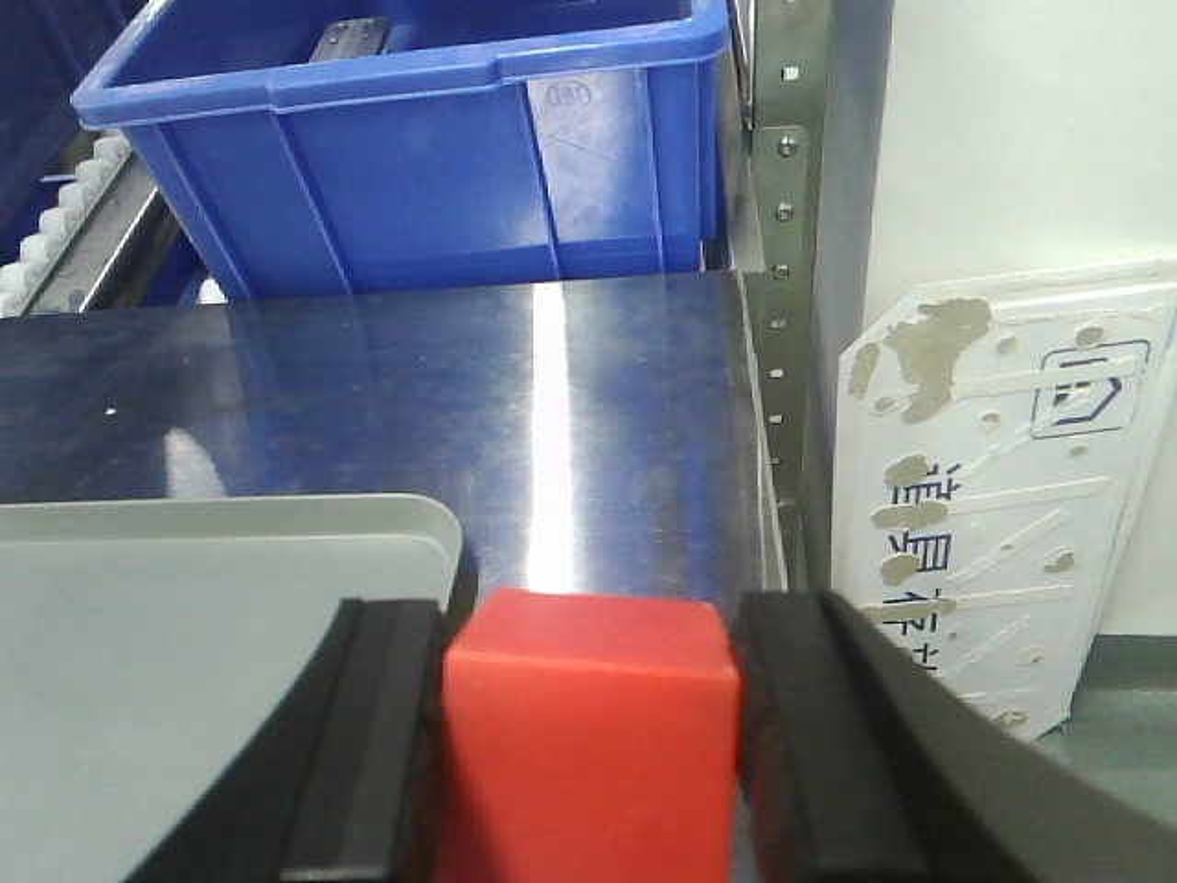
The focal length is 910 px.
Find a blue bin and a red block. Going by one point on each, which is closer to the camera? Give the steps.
Blue bin: at (521, 138), depth ~ 48.8 cm
Red block: at (591, 707), depth ~ 10.1 cm
Comparison: 10.1 < 48.8
Closer: red block
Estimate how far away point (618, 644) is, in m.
0.108
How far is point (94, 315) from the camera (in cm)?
59.3
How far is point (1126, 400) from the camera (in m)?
0.846
